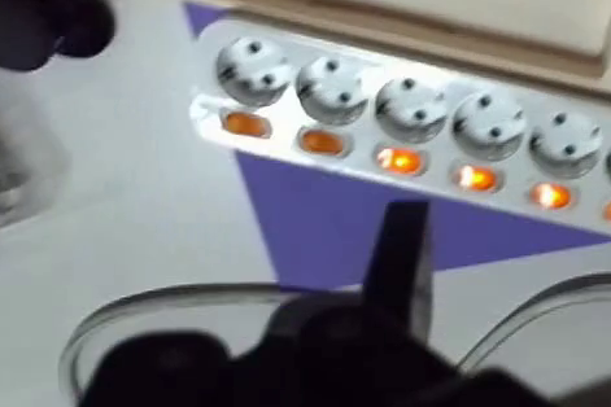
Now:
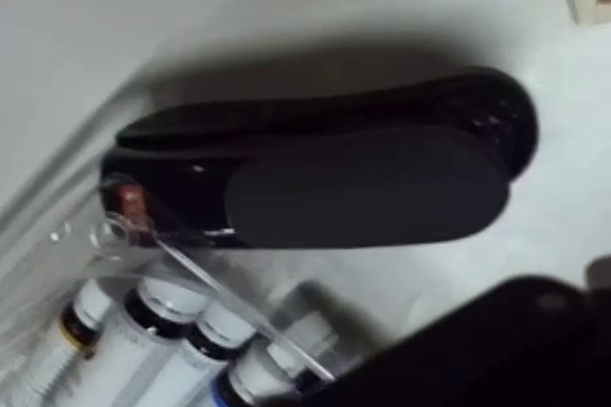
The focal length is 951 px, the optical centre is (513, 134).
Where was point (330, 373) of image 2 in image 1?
out of view
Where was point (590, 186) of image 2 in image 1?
[137, 80]
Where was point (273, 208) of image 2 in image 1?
out of view
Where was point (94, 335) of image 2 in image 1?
out of view
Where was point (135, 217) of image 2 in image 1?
out of view
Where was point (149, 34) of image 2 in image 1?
out of view
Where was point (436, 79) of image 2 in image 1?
out of view
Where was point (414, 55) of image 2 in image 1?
out of view
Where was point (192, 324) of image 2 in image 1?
out of view
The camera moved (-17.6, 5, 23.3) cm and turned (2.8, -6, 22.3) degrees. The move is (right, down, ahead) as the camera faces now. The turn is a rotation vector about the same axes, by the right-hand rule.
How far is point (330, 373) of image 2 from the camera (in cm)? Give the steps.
In image 1: out of view, so can't triangulate
Estimated depth ≈ 32.6 cm
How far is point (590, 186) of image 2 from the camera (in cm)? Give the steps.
In image 1: (137, 80)
Lens distortion: small
With the camera's turn undone = (137, 80) rotated by (-2.8, 6, -22.3) degrees = (261, 250)
Shift in x = 261 - 590 = -329 px
Pixels from centre = 261 - 513 = -252 px
Depth = (focal length * move right - pixels from centre * move ahead) / shift = (951 * (-17.6) - (-252) * 23.3) / (-329) = (-16737.6 - (-5871.6)) / (-329) = -10866 / (-329) = 33.0 cm
